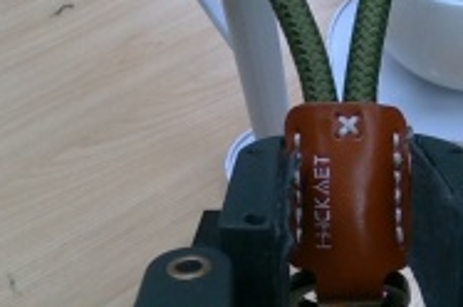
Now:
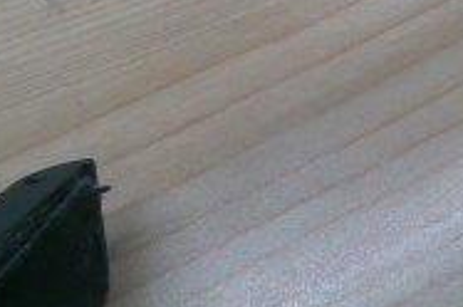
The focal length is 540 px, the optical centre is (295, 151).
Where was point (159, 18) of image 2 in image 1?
[67, 291]
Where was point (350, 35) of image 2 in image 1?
hidden
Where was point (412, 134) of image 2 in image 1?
out of view
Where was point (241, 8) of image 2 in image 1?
[106, 279]
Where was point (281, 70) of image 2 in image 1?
out of view
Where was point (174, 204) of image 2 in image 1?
out of view
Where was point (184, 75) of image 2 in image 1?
out of view
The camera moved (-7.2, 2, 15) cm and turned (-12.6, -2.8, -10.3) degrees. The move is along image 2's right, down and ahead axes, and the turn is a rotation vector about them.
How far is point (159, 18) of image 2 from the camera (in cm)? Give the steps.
In image 1: (67, 291)
Lens distortion: small
With the camera's turn undone = (67, 291) rotated by (12.6, 2.8, 10.3) degrees = (92, 130)
Shift in y = 130 - 18 = 112 px
Pixels from centre = 130 - 151 = -21 px
Depth = (focal length * move down - pixels from centre * move ahead) / shift = (540 * 2 - (-21) * 15) / 112 = (1080 - (-315)) / 112 = 1395 / 112 = 12.5 cm
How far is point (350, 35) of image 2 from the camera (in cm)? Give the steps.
In image 1: hidden, so can't triangulate
Depth by eye ~ 12.1 cm
